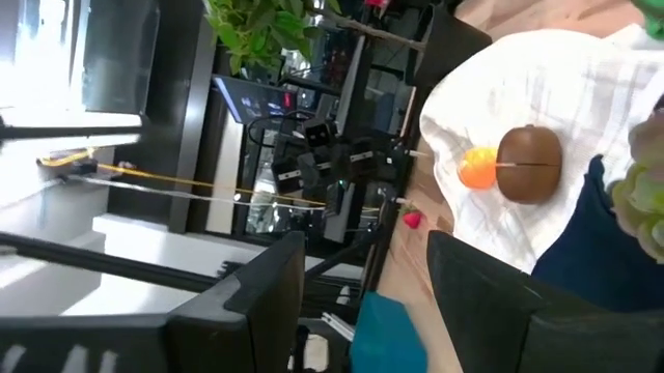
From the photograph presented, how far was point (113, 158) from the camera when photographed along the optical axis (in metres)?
3.60

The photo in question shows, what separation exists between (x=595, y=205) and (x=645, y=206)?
67mm

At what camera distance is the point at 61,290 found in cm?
287.0

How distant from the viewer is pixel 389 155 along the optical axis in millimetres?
781

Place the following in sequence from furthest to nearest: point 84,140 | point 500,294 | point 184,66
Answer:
point 184,66, point 84,140, point 500,294

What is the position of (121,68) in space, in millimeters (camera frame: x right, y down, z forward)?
(-1684, -911, 2575)

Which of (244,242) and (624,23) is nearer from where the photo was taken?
(624,23)

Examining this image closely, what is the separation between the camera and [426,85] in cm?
52.2

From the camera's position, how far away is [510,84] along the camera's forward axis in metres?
0.35

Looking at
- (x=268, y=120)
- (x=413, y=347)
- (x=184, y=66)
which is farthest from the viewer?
(x=184, y=66)

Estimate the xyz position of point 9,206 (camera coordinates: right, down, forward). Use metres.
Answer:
(-2.600, 0.162, 2.623)

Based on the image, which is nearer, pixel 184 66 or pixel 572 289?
pixel 572 289

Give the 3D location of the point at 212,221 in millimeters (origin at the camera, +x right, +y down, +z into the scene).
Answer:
(-1480, 408, 3907)

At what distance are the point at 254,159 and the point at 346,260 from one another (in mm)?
3211

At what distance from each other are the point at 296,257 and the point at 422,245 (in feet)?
1.71

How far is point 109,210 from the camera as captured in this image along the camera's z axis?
3829 millimetres

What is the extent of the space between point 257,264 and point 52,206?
4072 millimetres

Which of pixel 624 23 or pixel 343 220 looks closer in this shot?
pixel 624 23

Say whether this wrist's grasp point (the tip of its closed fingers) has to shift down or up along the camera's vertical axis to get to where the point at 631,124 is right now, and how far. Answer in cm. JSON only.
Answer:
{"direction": "up", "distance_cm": 5.6}

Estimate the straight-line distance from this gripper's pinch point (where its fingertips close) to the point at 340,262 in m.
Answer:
0.70

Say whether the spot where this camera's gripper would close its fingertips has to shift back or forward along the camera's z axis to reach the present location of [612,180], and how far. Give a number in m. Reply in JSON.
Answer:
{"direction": "forward", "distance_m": 0.066}

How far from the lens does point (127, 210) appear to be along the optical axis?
3.83 meters

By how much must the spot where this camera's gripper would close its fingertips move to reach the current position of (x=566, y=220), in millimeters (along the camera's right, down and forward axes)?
(155, 6, 133)

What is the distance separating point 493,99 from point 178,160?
12.267 feet

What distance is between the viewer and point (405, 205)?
73.0 centimetres

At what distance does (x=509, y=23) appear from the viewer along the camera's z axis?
17.67 inches

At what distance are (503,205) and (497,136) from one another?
7.8 cm
